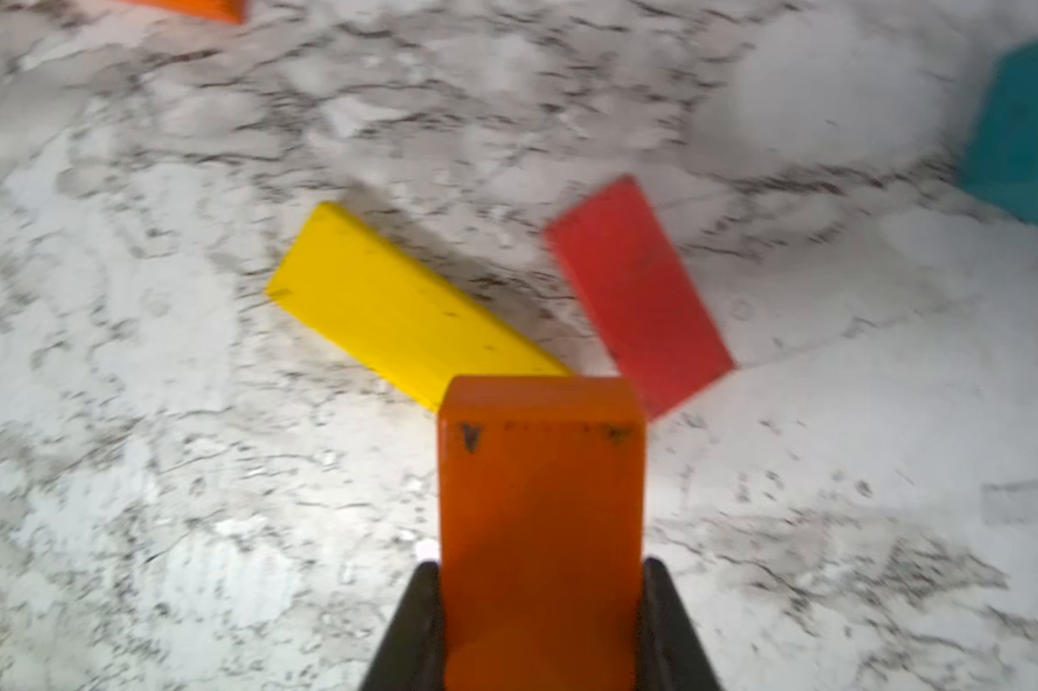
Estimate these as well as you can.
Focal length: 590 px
With two side-by-side cameras at this spot, which would have the bigger pixel offset between views: the red bar located at (639, 294) or the orange rectangular bar located at (540, 479)? The orange rectangular bar.
If pixel size alone were used to judge real size, would that method overestimate or underestimate the red bar located at (639, 294) relative to the orange rectangular bar located at (540, 479)? Underestimate.
